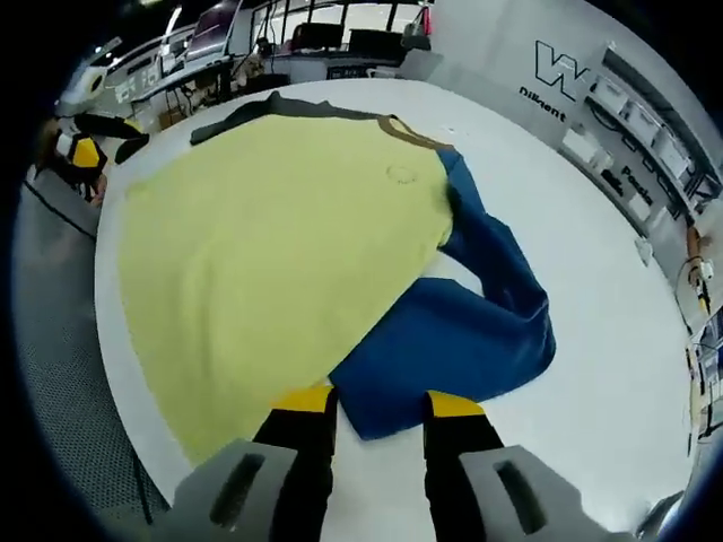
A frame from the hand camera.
Query: Tell me how far into the scene point (x=365, y=453) sits, measured from the camera.
Result: 4.1 in
Query: Tell me how far into the scene point (x=200, y=132) sits, measured from the camera.
Result: 10.6 in
Query: Tell me how far into the scene point (x=276, y=409) sits, measured from the camera.
Result: 3.2 in
Query: Tell me how far into the scene point (x=408, y=110) sits, measured from the camera.
Result: 16.2 in
Query: Tell me how far into the scene point (x=407, y=116) sits, measured from the camera.
Result: 14.9 in
Query: Tell me how far into the scene point (x=311, y=293) sits, measured from the camera.
Result: 5.8 in
